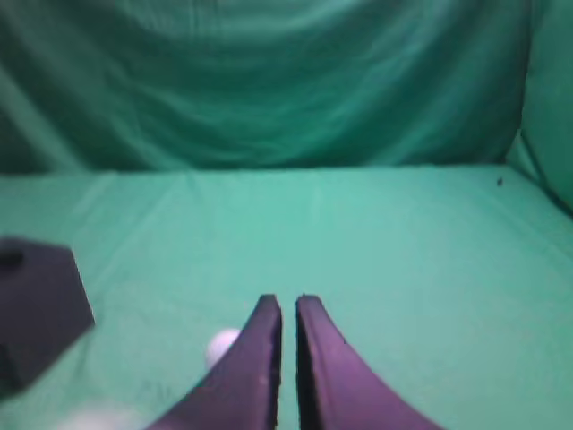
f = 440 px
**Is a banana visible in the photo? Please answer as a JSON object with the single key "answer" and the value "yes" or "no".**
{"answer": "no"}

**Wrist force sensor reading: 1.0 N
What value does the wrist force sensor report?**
The wrist force sensor reports a value of 1.0 N.

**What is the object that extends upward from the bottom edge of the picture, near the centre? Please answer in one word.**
Gripper

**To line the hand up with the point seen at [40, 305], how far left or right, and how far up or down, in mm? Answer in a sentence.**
The sideways and vertical offset from the gripper's axis to the point seen at [40, 305] is 199 mm left and 159 mm down.

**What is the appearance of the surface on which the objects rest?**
The objects rest on a flat, plain green surface.

